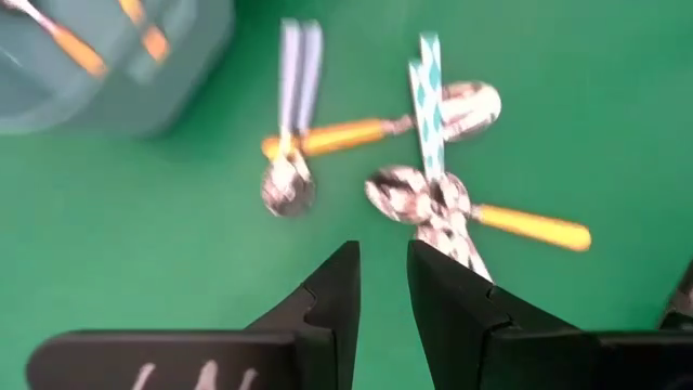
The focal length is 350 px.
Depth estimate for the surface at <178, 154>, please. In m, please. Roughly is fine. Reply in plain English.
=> The range from the camera to the surface at <178, 154> is 0.29 m.
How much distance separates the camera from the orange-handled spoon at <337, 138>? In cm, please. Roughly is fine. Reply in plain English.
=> Along the camera's viewing axis, the orange-handled spoon at <337, 138> is 28 cm out.
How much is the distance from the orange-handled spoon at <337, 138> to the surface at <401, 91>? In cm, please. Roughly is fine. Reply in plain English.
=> The orange-handled spoon at <337, 138> and the surface at <401, 91> are 7 cm apart.
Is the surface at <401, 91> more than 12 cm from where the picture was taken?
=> Yes.
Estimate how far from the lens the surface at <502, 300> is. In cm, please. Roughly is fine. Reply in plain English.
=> The depth of the surface at <502, 300> is 7 cm.
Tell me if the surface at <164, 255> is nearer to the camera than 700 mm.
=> Yes.
